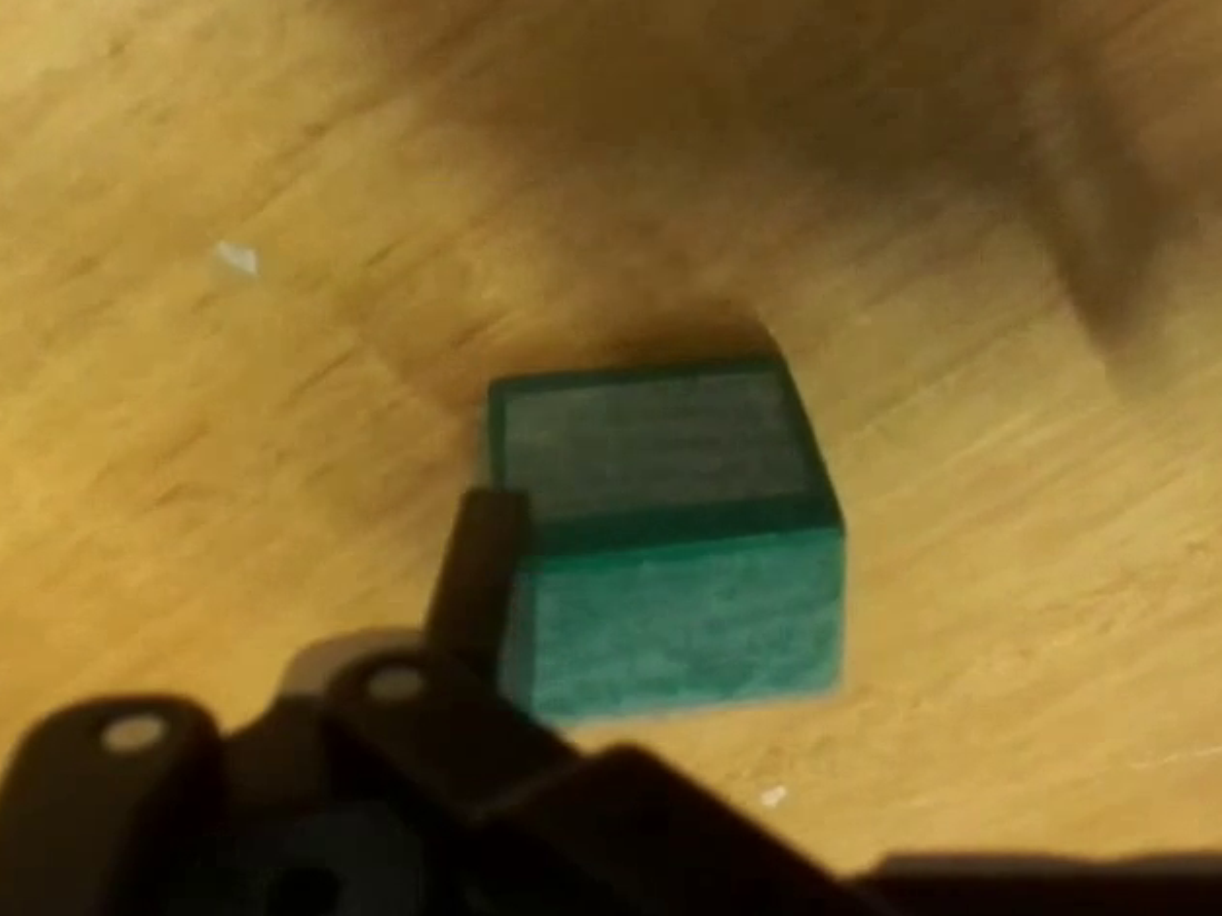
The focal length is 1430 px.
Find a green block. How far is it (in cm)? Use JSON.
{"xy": [681, 620], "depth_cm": 16.4}
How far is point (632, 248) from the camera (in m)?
0.178
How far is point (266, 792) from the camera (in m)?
0.109
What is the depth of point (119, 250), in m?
0.169
